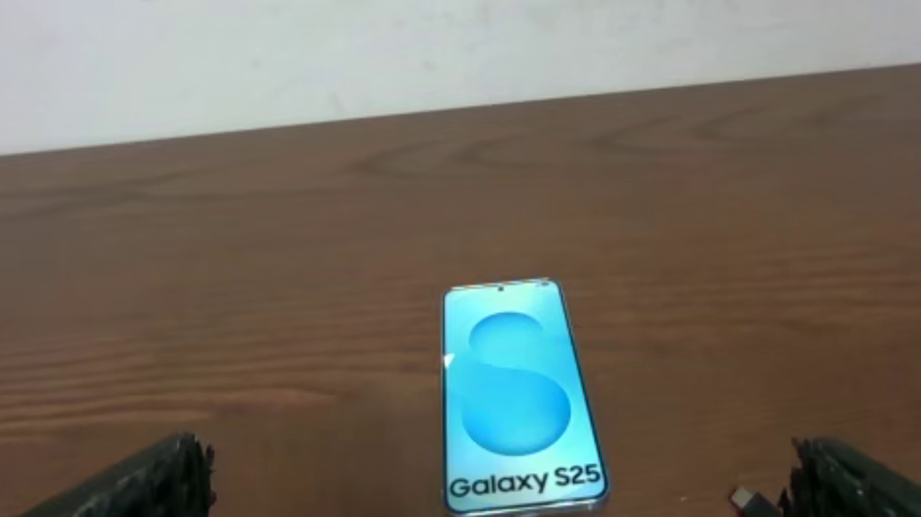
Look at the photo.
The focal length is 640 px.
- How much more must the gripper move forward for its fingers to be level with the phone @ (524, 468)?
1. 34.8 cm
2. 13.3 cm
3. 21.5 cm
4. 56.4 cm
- 2. 13.3 cm
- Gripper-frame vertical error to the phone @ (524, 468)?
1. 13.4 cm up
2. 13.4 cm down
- 2. 13.4 cm down
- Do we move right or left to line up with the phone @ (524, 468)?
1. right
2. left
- 1. right
